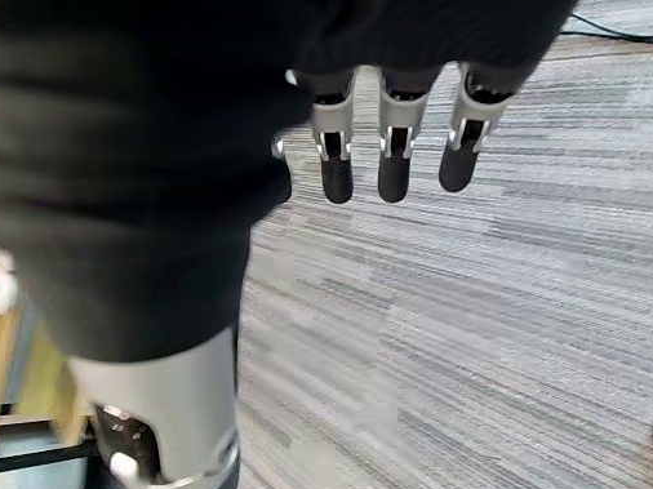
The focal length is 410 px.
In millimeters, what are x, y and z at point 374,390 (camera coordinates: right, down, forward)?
(92, 276, 754)

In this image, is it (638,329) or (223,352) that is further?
(638,329)

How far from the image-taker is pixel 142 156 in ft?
0.167

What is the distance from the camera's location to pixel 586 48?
0.647 metres

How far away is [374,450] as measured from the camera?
728mm

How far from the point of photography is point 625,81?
0.605m

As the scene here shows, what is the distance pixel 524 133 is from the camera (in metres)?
0.680

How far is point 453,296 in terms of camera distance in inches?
27.44

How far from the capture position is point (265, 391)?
93.4 cm

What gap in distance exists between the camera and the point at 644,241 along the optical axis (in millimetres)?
549

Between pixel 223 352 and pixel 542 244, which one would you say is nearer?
pixel 223 352

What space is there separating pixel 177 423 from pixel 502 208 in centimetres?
69.1

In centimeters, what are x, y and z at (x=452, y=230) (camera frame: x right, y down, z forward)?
(22.1, -2.5, 72.4)

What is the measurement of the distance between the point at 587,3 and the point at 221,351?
82.0 cm

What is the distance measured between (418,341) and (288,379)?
33.4 cm

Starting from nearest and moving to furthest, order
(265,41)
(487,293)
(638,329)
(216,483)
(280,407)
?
(265,41) < (216,483) < (638,329) < (487,293) < (280,407)

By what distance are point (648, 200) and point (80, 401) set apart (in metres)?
1.164

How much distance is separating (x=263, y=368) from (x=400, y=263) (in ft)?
1.409

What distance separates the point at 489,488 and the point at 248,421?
56.5 cm

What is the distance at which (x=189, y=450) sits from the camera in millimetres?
70

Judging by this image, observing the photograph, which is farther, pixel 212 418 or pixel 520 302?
pixel 520 302

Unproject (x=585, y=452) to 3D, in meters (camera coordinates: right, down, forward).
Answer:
(0.348, 0.279, 0.536)

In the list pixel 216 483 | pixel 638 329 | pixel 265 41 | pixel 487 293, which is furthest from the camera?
pixel 487 293
